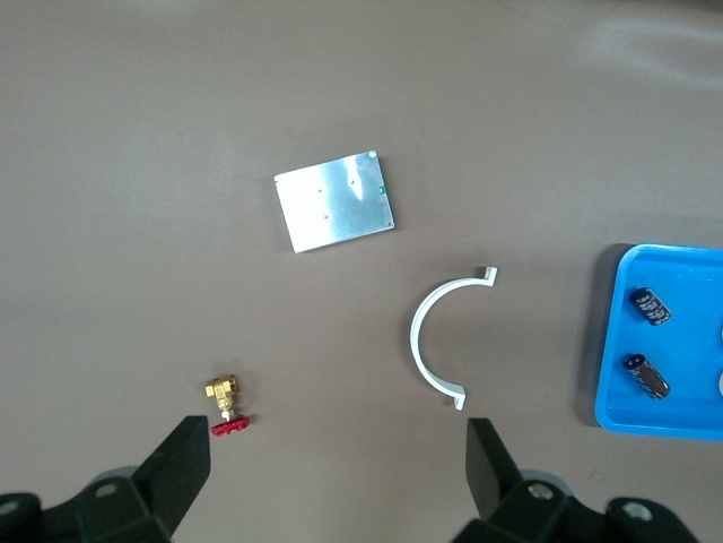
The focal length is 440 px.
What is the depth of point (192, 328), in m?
0.600
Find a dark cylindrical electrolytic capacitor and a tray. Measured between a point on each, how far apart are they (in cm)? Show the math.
Dark cylindrical electrolytic capacitor: at (638, 367), depth: about 59.0 cm
Tray: at (684, 347), depth: about 61.7 cm
Offset in the image plane: about 8.4 cm
Depth offset = 61.7 - 59.0 = 2.7 cm
Straight-line distance = sqrt(offset in the image plane^2 + depth offset^2) = sqrt(8.4^2 + 2.7^2) = 8.8 cm
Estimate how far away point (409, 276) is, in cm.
59.8
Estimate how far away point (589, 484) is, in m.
0.640
